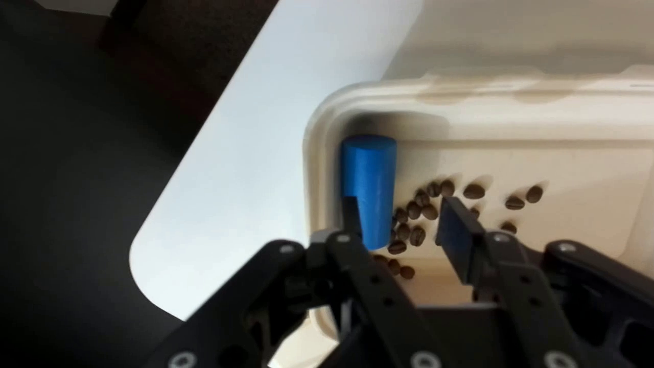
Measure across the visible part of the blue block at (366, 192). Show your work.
Real size ~ 2.8 cm
Endpoints: (341, 192), (393, 192)
Size in the image = 393 - 341 = 52 px
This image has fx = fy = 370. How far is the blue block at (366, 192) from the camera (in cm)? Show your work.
Depth = focal length * real size / size in the image = 370 * 2.8 / 52 = 19.9 cm
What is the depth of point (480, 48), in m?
0.200
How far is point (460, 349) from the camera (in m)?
0.081
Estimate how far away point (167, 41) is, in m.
0.942
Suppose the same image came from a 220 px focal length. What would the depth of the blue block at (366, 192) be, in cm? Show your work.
Depth = focal length * real size / size in the image = 220 * 2.8 / 52 = 11.8 cm
